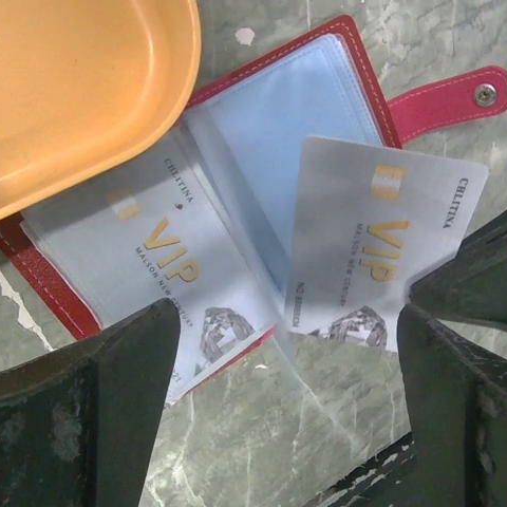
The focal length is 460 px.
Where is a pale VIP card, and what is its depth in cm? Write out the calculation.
Position in the image: (386, 198)
Edges: (295, 232), (446, 258)
Span in the image = sqrt((446 - 295)**2 + (258 - 232)**2) = 153 px
Real span ~ 5.0 cm
Distance from the camera = focal length * real span / span in the image = 460 * 5.0 / 153 = 15.0 cm
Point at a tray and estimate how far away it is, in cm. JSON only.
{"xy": [21, 92], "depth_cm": 14.8}
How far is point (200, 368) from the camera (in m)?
0.189
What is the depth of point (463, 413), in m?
0.086
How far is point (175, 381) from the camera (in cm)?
18.5
